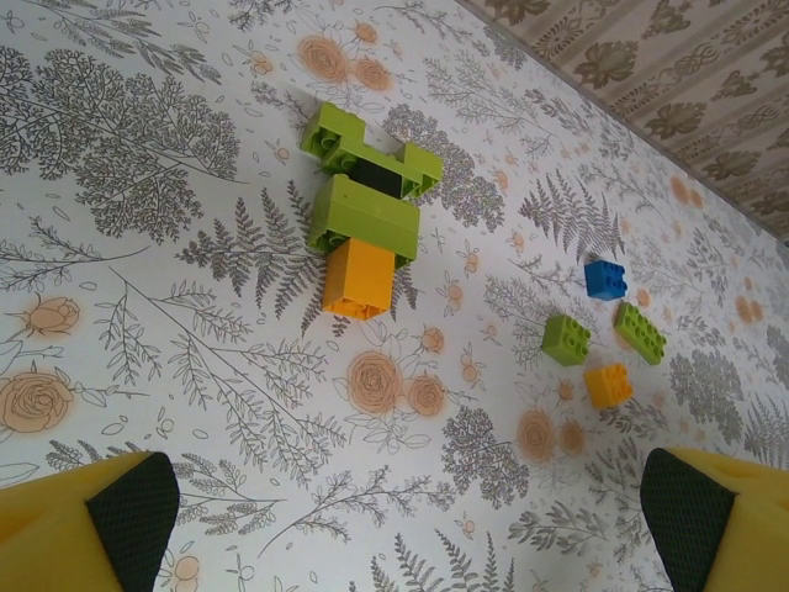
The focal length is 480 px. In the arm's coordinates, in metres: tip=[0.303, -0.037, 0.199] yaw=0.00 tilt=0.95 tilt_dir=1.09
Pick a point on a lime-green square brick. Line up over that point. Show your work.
Lime-green square brick: at (565, 339)
Where the gripper would land: (205, 474)
Gap right in the image ~ 0.261 m
Gap up in the image ~ 0.100 m
Image right, in the arm's axes = (cos(yaw), sin(yaw)) = (cos(0.00), sin(0.00)) = (1.000, 0.000)
Image up, in the arm's axes = (-sin(yaw), cos(yaw)) = (0.000, 1.000)
Move = gap right * image right + gap up * image up = 0.261 * (1.000, 0.000) + 0.100 * (0.000, 1.000) = (0.261, 0.100) m
New position = tip + move = (0.303, -0.037) + (0.261, 0.100) = (0.564, 0.063) m
Length of the move = sqrt(0.261**2 + 0.100**2) = 0.280 m
Already lined up (within 0.02 m)? 0.280 >= 0.02, so no
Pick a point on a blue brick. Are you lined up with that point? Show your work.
Blue brick: at (607, 284)
Where the gripper would land: (205, 474)
Gap right in the image ~ 0.330 m
Gap up in the image ~ 0.162 m
Image right, in the arm's axes = (cos(yaw), sin(yaw)) = (cos(0.00), sin(0.00)) = (1.000, 0.000)
Image up, in the arm's axes = (-sin(yaw), cos(yaw)) = (0.000, 1.000)
Move = gap right * image right + gap up * image up = 0.330 * (1.000, 0.000) + 0.162 * (0.000, 1.000) = (0.330, 0.162) m
New position = tip + move = (0.303, -0.037) + (0.330, 0.162) = (0.633, 0.125) m
Length of the move = sqrt(0.330**2 + 0.162**2) = 0.368 m
Lined up (within 0.02 m)? 0.368 >= 0.02, so no
